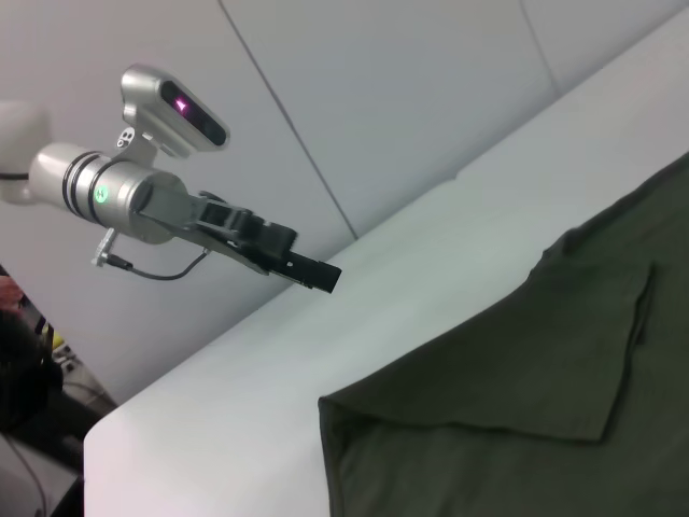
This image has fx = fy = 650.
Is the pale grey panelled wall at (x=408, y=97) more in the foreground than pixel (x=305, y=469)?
Nope
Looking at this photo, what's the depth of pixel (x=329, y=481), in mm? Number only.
481
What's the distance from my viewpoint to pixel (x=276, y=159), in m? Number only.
0.893
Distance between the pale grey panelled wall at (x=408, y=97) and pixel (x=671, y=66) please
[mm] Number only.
345
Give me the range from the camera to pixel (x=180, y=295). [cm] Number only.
88.5
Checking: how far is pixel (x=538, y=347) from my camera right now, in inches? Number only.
19.2
